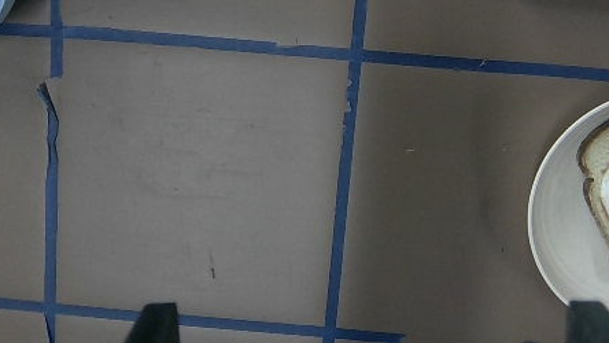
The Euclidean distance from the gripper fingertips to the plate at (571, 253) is 418 millimetres.
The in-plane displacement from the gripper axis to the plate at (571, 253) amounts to 196 millimetres right and 114 millimetres down.
